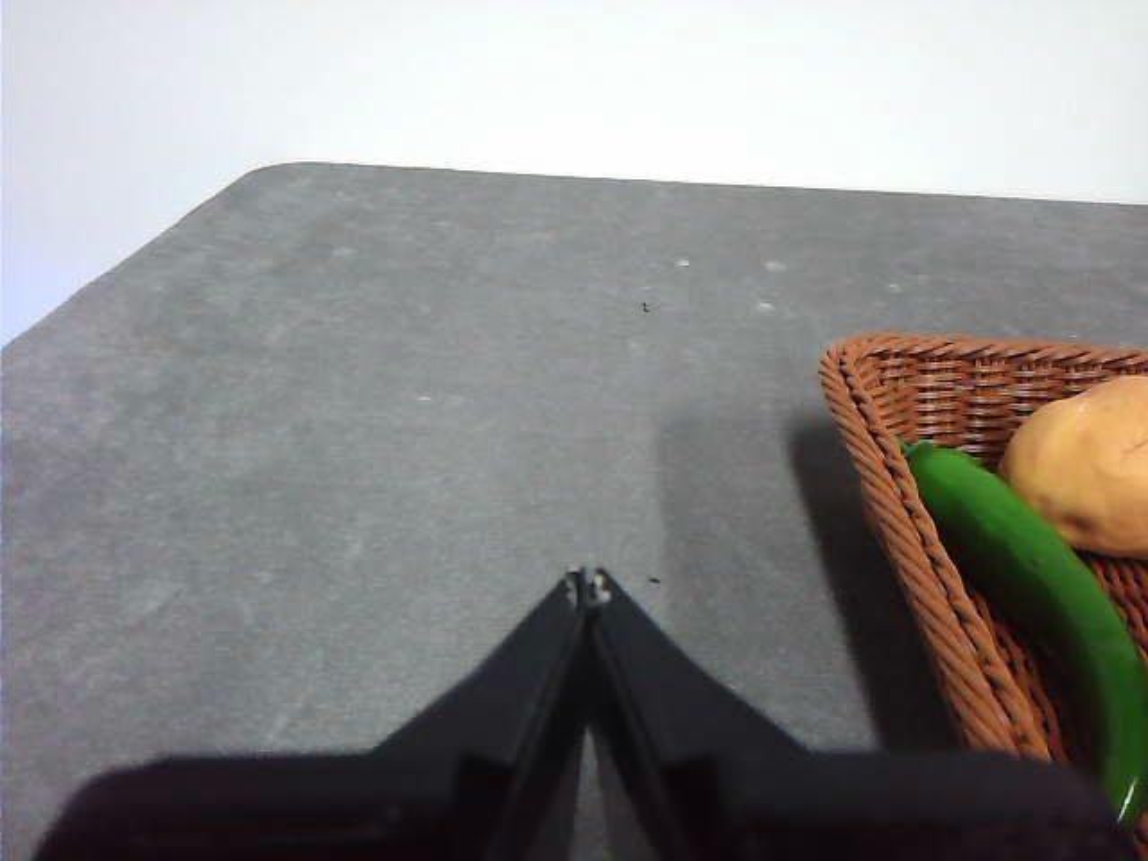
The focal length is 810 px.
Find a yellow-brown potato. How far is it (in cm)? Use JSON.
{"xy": [1096, 463], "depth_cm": 28.4}
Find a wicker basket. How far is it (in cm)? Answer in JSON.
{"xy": [930, 542], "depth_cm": 23.6}
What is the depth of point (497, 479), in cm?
34.8
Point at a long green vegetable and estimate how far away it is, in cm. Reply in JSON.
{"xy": [1043, 574], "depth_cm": 25.7}
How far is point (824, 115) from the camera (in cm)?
70.2
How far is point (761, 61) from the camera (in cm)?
67.9
